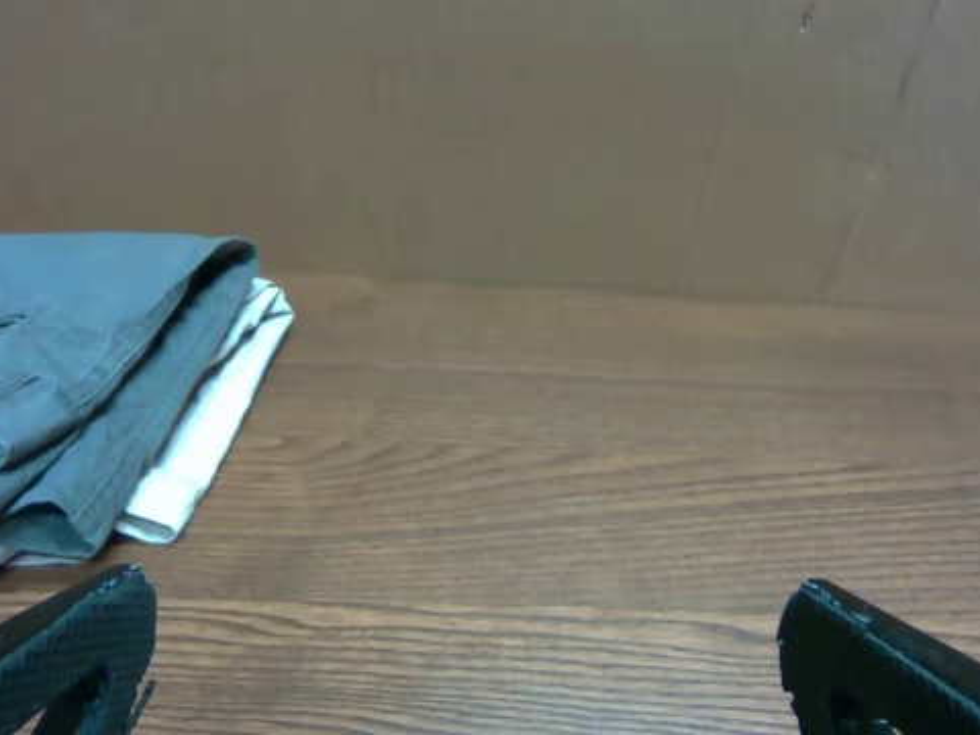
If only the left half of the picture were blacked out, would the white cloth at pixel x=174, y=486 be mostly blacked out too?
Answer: yes
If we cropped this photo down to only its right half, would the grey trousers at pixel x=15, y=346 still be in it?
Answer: no
